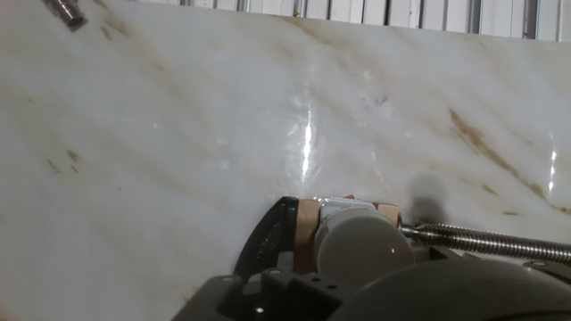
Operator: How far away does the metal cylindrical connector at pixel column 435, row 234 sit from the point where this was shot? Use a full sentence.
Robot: The distance between the lens and the metal cylindrical connector at pixel column 435, row 234 is 293 mm.
